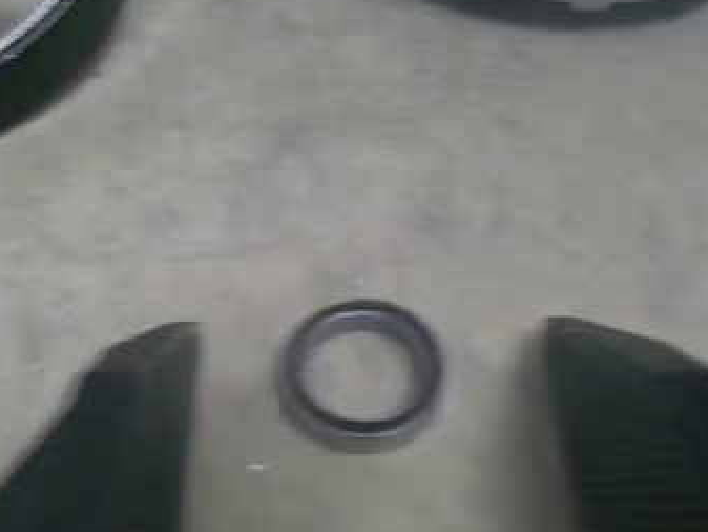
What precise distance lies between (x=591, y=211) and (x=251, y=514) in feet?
0.207

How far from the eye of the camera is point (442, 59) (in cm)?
13.7

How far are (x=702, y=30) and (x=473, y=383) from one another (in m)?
0.075

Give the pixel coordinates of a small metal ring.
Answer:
[360, 375]

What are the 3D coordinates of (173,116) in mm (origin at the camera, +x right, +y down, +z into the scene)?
(-29, -24, 133)

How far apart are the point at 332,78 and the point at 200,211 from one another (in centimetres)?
3.2

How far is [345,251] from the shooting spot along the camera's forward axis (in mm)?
118

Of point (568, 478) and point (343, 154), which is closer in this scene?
point (568, 478)

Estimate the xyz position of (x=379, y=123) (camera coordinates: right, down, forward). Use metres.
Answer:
(0.004, -0.022, 0.131)

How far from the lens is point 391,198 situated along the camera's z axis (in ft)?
0.403

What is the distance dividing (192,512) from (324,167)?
5.5 cm

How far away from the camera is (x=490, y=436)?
103mm

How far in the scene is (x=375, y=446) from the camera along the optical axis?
10.1 cm

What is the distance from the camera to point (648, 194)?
0.122 m

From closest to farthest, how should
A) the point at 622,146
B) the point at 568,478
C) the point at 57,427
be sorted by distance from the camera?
the point at 57,427 < the point at 568,478 < the point at 622,146

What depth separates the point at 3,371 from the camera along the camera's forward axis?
0.109 metres

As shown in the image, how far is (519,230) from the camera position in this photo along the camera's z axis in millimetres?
119

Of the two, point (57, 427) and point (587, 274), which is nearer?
point (57, 427)
